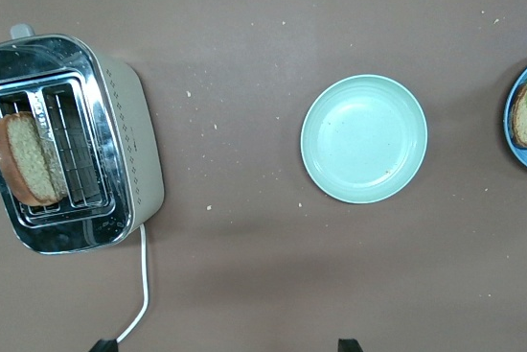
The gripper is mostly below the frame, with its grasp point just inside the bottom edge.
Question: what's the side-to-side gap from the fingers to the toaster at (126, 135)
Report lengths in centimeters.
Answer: left 14.5

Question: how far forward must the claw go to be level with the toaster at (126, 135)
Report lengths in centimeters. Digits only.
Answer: 29.8

